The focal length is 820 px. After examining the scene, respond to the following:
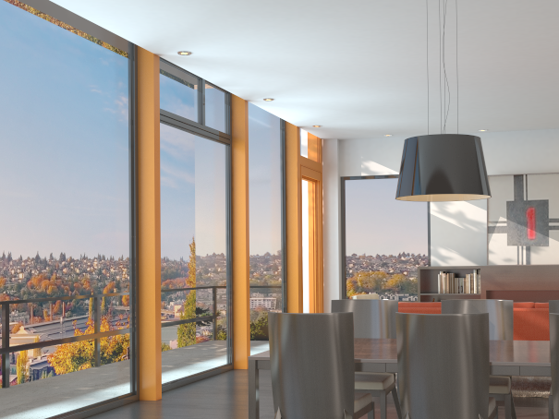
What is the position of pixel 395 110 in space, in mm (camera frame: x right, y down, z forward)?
(1470, -1252, 10329)

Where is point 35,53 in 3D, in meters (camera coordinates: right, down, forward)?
(-1.80, -1.16, 6.28)

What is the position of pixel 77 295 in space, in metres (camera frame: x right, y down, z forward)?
(-1.61, 0.69, 6.66)

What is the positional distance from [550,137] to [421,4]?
636cm

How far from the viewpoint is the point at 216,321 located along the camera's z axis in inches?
363

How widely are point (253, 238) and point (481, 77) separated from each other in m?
3.54

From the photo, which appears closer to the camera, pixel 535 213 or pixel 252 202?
pixel 252 202

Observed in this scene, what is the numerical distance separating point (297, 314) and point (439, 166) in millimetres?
1182

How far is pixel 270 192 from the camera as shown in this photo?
1101 centimetres

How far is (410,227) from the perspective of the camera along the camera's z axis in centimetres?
1244

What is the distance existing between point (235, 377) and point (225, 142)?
8.84 feet

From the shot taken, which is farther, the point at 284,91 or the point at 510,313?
the point at 284,91

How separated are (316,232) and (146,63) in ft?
17.9

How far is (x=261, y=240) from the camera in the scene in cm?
1065

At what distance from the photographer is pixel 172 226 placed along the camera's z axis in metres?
8.27

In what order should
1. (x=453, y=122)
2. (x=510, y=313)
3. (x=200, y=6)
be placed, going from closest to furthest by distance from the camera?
(x=510, y=313) → (x=200, y=6) → (x=453, y=122)

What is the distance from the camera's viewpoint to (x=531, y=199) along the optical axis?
38.1ft

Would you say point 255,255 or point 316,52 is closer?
point 316,52

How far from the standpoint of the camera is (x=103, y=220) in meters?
7.08

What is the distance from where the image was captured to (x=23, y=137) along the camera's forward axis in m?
6.10

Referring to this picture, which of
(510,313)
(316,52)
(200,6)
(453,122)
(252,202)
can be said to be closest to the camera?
(510,313)

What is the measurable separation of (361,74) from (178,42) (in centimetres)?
205

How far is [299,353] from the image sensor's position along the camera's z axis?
4.21m
